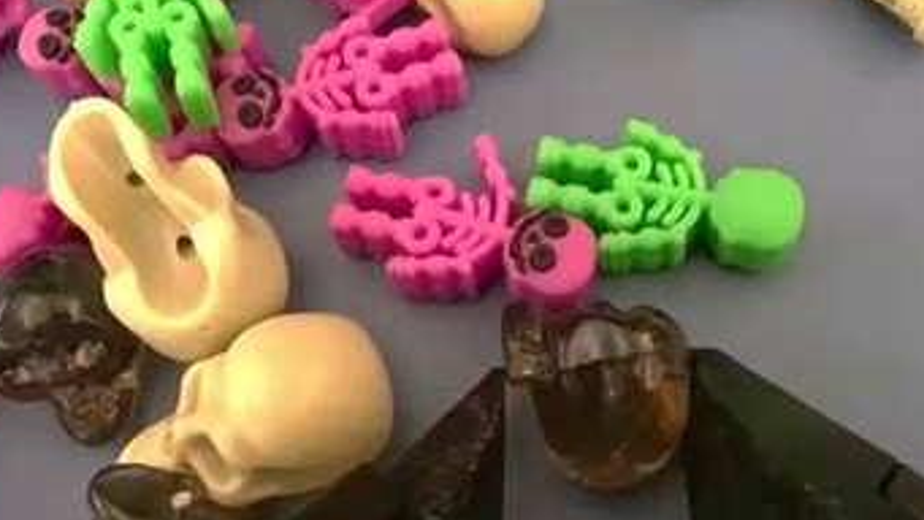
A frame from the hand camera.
- If things can only be pushed rightward in the camera's view, which of the cream skull near (269, 410) or the brown skull near (602, 391) should be pushed to widen the gap between them?
- The brown skull.
- On the horizontal interval spanning the centers of the brown skull near (602, 391) and the cream skull near (269, 410), which end, left or right, is the cream skull near (269, 410) at?
- Left.
